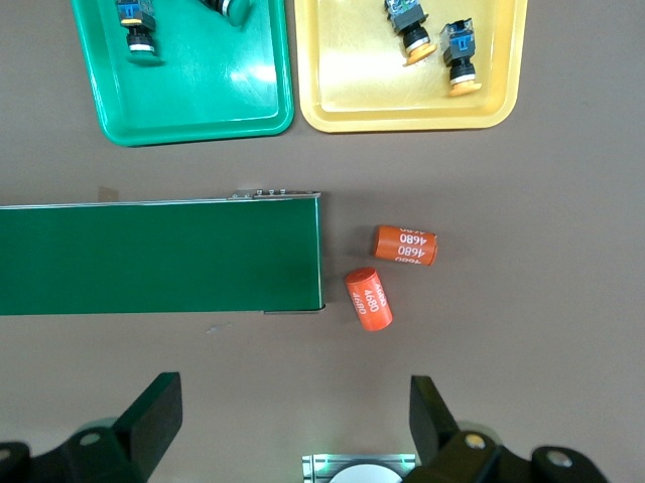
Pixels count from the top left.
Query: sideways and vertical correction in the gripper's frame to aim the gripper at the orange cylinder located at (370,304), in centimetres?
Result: Move 7.5 centimetres to the right and 6.5 centimetres down.
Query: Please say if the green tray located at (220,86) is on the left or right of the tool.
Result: I'm going with left.
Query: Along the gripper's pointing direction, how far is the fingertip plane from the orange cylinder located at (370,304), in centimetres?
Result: It's 35.9 centimetres.
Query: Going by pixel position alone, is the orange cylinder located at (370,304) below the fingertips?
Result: No.
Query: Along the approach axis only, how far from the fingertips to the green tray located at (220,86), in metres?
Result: 0.369 metres or so.
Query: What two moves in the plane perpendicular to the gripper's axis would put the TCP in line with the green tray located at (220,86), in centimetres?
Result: The sideways and vertical offset from the gripper's axis to the green tray located at (220,86) is 12.2 centimetres to the left and 22.3 centimetres up.
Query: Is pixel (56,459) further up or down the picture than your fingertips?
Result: Pixel (56,459) is further down in the picture.
